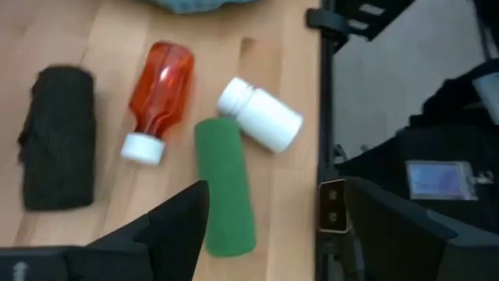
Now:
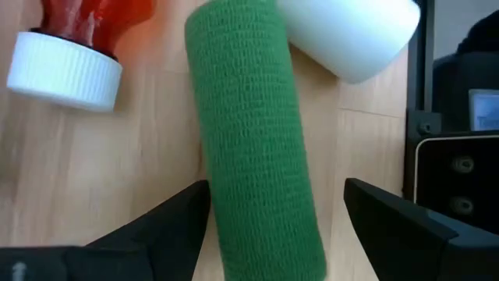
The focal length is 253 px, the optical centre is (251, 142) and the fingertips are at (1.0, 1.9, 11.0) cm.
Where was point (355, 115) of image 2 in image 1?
[283, 170]
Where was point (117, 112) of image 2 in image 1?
[158, 166]
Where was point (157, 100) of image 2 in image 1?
[178, 159]
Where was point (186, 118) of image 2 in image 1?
[191, 168]
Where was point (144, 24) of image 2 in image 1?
[175, 125]
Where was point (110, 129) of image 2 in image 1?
[153, 174]
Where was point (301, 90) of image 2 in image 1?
[252, 157]
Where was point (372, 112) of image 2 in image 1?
[294, 168]
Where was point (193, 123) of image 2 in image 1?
[194, 171]
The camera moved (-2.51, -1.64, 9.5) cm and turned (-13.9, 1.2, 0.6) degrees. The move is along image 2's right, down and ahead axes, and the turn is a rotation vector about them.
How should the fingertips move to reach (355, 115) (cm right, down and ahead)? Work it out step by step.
Match in image 1: (283, 170)
Lens distortion: small
Without the rotation = (283, 170) rotated by (13.9, -1.2, -0.6) degrees = (278, 108)
Disparity in x = 278 - 355 = -77 px
Pixels from centre = 278 - 251 = 27 px
Depth = (focal length * move right - pixels from centre * move ahead) / disparity = (253 * (-2.51) - 27 * 9.5) / (-77) = (-635.03 - 256.5) / (-77) = -891.53 / (-77) = 11.6 cm
Right of the camera = (x - centre x) * depth / focal length = (355 - 251) * 11.6 / 253 = 4.8 cm
Down from the camera = (y - centre y) * depth / focal length = (115 - 142) * 11.6 / 253 = -1.2 cm
From the fingertips = (right, down, depth) - fingertips = (4.8, -1.2, 11.6) - (1.0, 1.9, 11.0) = (3.8, -3.1, 0.6) cm
Between the fingers? no
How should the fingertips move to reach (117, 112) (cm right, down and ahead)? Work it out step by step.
Match in image 1: (158, 166)
Lens distortion: small
Without the rotation = (158, 166) rotated by (13.9, -1.2, -0.6) degrees = (151, 105)
Disparity in x = 151 - 117 = 34 px
Pixels from centre = 151 - 251 = -100 px
Depth = (focal length * move right - pixels from centre * move ahead) / disparity = (253 * (-2.51) - (-100) * 9.5) / 34 = (-635.03 - (-950)) / 34 = 314.97 / 34 = 9.3 cm
Right of the camera = (x - centre x) * depth / focal length = (117 - 251) * 9.3 / 253 = -4.9 cm
Down from the camera = (y - centre y) * depth / focal length = (112 - 142) * 9.3 / 253 = -1.1 cm
From the fingertips = (right, down, depth) - fingertips = (-4.9, -1.1, 9.3) - (1.0, 1.9, 11.0) = (-5.9, -3.0, -1.7) cm
Between the fingers? no
